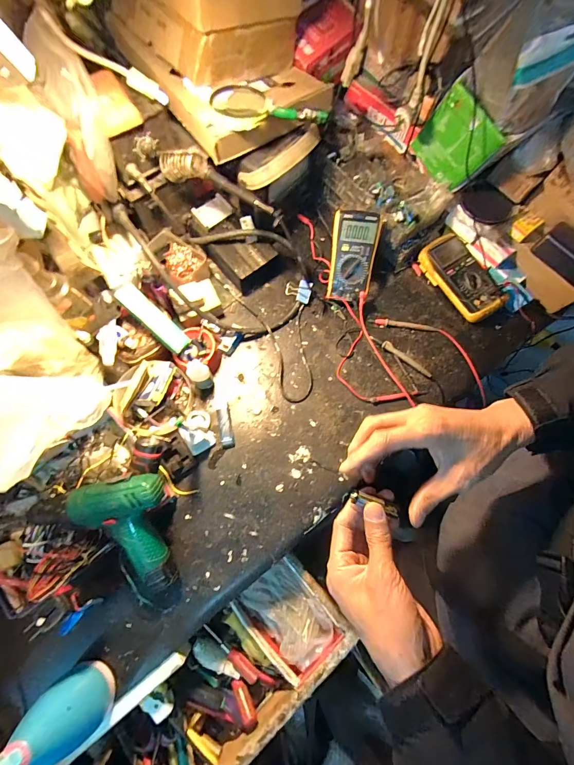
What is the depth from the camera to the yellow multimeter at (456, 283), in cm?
70.2
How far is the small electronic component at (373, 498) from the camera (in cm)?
32.7
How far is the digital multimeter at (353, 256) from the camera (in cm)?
66.5
